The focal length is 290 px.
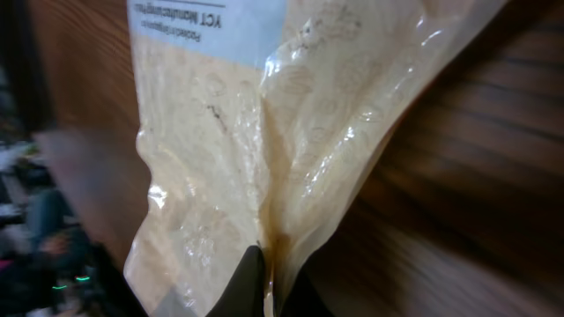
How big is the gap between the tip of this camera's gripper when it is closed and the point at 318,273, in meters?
0.041

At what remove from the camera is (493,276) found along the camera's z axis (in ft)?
0.263

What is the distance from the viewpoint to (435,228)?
8.8 cm

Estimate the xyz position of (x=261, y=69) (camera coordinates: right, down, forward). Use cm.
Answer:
(-0.8, -3.7, 11.9)

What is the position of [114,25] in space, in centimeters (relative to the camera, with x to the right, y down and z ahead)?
(-12.0, -9.5, 20.5)

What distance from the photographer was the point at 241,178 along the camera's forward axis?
5.58 inches

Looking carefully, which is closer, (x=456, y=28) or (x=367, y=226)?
(x=456, y=28)

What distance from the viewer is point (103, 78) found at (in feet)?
0.815

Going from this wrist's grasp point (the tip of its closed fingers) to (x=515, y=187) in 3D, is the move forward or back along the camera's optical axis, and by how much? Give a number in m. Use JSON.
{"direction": "back", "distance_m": 0.023}

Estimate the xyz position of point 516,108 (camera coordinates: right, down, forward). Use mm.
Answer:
(56, -12, 67)

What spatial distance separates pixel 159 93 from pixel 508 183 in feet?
0.596

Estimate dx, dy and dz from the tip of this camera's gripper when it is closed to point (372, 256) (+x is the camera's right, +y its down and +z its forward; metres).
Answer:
(0.035, 0.002, 0.011)

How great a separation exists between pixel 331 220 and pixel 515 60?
0.074 metres

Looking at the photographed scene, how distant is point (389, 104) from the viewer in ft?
0.290

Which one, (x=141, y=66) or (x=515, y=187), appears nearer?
(x=515, y=187)

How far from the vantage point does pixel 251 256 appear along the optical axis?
8.3cm

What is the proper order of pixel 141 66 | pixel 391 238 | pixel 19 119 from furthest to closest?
pixel 19 119 > pixel 141 66 > pixel 391 238

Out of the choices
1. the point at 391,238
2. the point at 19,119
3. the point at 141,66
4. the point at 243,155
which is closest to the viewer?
the point at 391,238

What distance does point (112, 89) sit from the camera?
9.47 inches

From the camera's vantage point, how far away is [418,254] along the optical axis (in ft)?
0.307

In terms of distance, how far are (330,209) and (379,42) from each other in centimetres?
6.0

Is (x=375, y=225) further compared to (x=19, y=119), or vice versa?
(x=19, y=119)

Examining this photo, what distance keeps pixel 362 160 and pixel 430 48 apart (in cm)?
3.9

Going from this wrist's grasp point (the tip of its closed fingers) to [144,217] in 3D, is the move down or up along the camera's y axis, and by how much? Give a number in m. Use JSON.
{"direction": "down", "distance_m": 0.022}

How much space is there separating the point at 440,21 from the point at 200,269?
0.190m

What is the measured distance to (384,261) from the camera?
0.338 feet

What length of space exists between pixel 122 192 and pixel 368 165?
0.905ft
